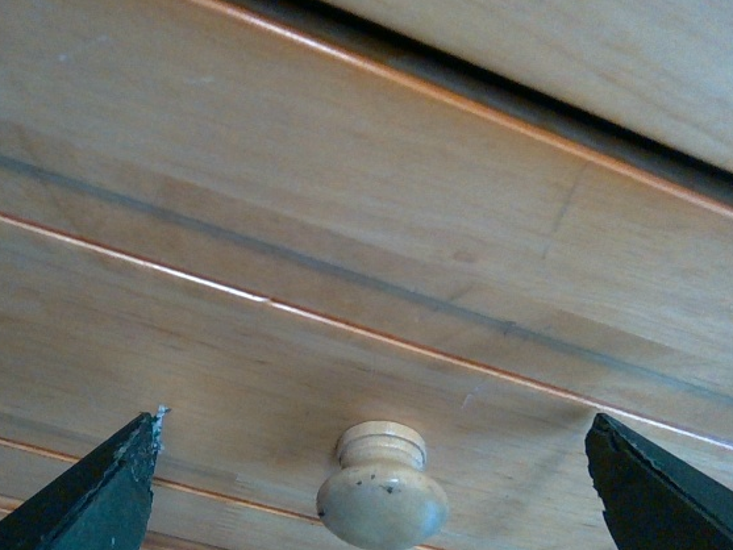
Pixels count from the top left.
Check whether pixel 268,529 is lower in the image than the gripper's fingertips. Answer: Yes.
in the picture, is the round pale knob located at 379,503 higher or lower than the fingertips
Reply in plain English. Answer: In the picture, the round pale knob located at 379,503 appears lower than the fingertips.
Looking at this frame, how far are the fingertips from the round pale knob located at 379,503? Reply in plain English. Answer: Measured from the fingertips, the round pale knob located at 379,503 is 14 mm away.
